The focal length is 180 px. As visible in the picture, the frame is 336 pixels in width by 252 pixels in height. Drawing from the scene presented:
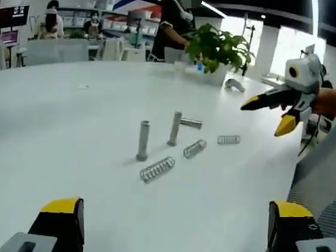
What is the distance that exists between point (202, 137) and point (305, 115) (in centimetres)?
20.9

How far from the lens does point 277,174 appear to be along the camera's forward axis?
0.260 meters

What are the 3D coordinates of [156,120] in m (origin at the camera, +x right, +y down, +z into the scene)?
(-0.024, -0.011, 0.378)

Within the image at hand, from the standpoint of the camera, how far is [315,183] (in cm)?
22.9

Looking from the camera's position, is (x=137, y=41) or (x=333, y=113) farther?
(x=137, y=41)

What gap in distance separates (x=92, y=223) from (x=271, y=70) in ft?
17.389

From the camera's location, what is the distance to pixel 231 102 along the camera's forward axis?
636 mm

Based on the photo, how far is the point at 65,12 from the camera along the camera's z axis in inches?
122.87

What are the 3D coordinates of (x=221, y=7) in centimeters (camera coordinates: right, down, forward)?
(152.7, -352.3, 417.5)

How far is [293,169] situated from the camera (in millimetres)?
276

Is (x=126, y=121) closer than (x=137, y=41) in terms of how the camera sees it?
Yes

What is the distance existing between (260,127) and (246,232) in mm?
363

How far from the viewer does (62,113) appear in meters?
0.331

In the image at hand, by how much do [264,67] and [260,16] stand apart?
1.614 metres

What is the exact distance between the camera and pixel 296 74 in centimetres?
27.3

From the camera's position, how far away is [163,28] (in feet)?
4.574

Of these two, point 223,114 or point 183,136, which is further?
point 223,114
